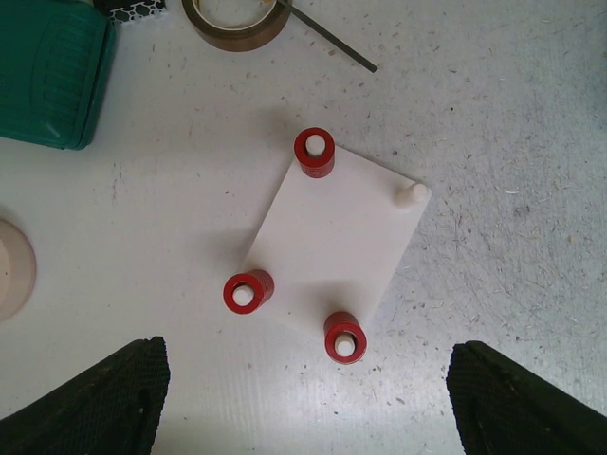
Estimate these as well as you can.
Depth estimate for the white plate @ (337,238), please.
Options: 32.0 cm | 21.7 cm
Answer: 32.0 cm
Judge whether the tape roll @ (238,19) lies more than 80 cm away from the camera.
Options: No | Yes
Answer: No
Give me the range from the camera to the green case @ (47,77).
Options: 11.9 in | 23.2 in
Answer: 11.9 in
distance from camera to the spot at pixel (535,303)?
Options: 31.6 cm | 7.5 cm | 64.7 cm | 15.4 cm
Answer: 31.6 cm
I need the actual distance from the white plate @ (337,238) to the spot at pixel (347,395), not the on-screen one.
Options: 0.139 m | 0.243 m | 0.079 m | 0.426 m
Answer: 0.139 m
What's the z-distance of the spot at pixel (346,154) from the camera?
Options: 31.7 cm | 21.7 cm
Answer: 31.7 cm
